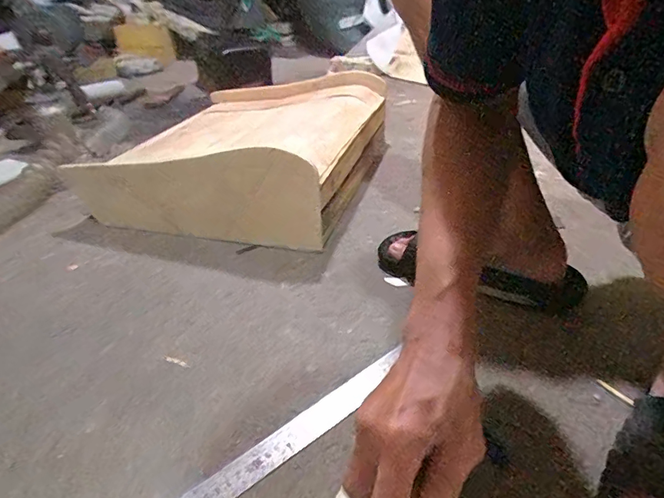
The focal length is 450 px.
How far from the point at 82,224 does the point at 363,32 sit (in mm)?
1614

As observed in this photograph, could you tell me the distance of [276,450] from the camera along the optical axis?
0.411 metres

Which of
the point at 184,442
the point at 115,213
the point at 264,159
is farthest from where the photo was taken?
the point at 115,213

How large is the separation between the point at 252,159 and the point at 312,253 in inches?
6.53

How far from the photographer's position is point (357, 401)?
1.494 feet

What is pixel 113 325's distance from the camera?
56.9 cm

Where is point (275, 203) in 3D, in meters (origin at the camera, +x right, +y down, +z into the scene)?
(-0.084, -0.068, 0.672)

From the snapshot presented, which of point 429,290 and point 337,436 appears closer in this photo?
point 429,290

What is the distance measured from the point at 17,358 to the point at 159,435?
223mm

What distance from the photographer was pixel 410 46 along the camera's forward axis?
5.818 ft

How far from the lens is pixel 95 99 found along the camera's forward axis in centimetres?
144.9

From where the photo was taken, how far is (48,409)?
463 millimetres

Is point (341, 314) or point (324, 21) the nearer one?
point (341, 314)

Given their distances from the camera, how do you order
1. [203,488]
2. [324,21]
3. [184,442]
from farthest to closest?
[324,21] → [184,442] → [203,488]

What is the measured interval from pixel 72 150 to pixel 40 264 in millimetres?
367

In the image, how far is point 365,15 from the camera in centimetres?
195.6

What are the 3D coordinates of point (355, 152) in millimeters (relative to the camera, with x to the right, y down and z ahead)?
(43, -178, 832)

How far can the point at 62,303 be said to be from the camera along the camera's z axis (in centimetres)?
60.4

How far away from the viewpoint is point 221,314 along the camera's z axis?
58.1 cm

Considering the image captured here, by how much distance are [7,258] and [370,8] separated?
5.824 ft

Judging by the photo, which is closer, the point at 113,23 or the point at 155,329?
the point at 155,329

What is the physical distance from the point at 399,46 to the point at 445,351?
1718 mm

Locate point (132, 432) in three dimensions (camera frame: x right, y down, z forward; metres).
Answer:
(-0.193, 0.177, 0.433)
